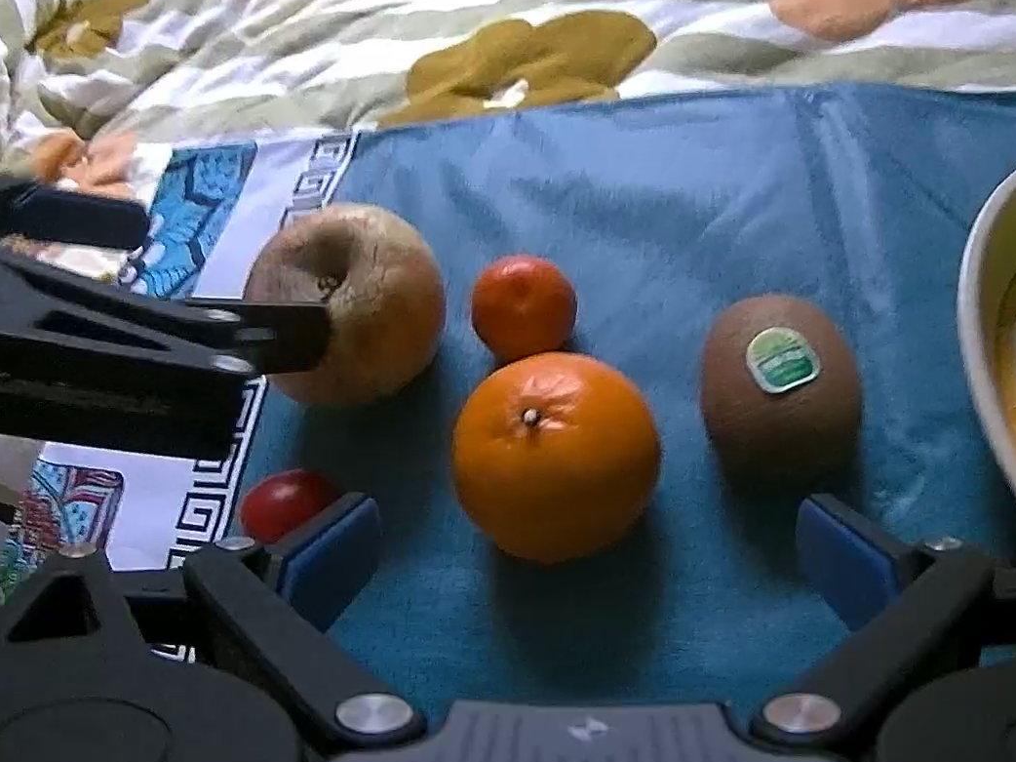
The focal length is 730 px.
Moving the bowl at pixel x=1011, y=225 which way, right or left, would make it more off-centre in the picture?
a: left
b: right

b

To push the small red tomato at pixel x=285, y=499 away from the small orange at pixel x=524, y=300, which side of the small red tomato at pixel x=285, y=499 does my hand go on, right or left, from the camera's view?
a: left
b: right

b

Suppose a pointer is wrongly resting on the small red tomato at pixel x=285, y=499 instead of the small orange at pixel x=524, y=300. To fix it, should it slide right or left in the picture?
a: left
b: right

b

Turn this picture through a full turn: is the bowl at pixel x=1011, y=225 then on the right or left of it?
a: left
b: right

b

